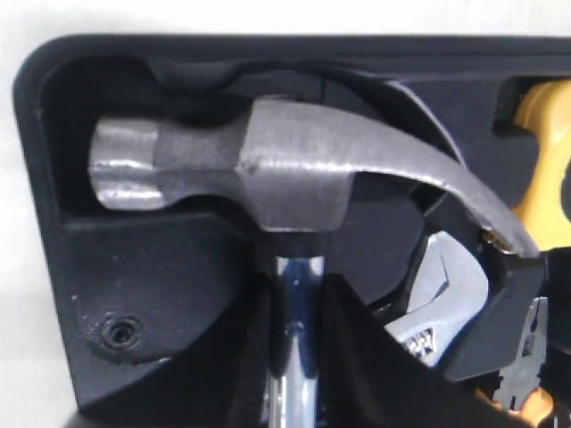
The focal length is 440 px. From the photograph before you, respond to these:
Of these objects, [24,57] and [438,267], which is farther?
[438,267]

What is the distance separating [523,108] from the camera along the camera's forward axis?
0.143 meters

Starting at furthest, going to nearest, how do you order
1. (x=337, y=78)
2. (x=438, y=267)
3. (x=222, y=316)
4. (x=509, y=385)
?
(x=509, y=385)
(x=438, y=267)
(x=337, y=78)
(x=222, y=316)

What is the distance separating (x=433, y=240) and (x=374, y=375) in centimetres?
8.3

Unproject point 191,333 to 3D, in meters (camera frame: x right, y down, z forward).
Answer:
(-0.025, 0.037, 0.119)

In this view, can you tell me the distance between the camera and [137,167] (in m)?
0.088

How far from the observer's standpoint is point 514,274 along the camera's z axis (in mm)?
160

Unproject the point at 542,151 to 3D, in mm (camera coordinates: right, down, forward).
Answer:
(82, -15, 141)

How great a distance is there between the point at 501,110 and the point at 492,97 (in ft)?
0.056

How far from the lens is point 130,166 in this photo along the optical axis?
87 mm

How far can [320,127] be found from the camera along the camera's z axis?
0.290 ft

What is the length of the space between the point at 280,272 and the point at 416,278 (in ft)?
0.207

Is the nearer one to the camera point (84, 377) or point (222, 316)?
point (222, 316)

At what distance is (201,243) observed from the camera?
4.33 inches

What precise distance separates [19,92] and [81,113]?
1.2 cm

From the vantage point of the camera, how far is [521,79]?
0.457ft

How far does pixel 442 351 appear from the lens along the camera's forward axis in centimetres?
15.8
